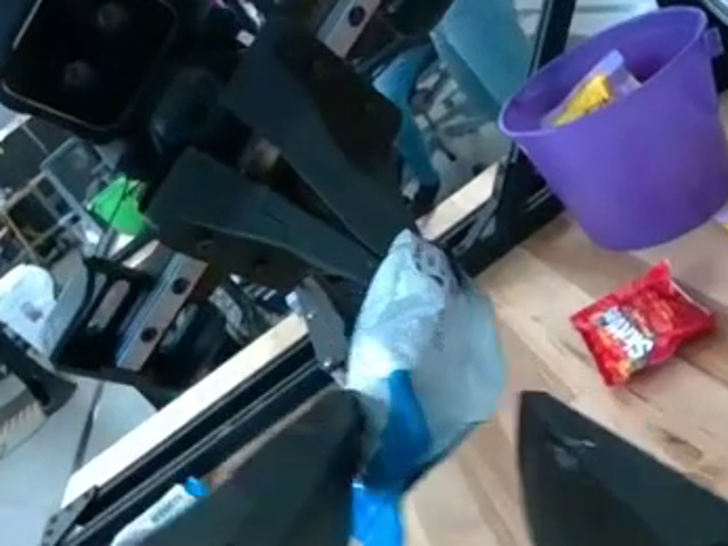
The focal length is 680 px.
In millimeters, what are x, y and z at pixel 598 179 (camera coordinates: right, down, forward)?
(154, -61, 444)

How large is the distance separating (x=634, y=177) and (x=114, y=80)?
0.34 metres

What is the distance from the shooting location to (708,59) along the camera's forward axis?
41.8 centimetres

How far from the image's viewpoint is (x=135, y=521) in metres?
0.57

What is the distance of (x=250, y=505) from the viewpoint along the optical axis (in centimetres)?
6.6

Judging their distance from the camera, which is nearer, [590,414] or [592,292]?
[590,414]

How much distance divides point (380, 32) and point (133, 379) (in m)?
0.14

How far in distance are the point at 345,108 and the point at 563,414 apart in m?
0.13

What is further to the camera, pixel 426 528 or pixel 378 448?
pixel 426 528

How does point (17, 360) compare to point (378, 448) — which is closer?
point (378, 448)

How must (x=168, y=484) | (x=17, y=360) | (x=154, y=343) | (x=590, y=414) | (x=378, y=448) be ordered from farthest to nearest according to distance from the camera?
(x=17, y=360), (x=168, y=484), (x=590, y=414), (x=154, y=343), (x=378, y=448)

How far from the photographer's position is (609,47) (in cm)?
51.0

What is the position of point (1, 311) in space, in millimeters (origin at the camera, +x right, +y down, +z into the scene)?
(-2646, 286, 4994)

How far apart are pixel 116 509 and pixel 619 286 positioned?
1.548 feet

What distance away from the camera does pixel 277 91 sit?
0.606 ft

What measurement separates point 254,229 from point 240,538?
0.437 feet

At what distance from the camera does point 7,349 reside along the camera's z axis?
4.36m

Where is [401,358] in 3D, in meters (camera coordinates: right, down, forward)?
(0.006, 0.013, 0.104)

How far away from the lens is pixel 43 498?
3114mm

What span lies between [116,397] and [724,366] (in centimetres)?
371.5

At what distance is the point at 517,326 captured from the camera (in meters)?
0.49

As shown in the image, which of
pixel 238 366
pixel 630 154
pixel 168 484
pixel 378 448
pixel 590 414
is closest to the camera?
pixel 378 448

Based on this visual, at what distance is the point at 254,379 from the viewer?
649mm
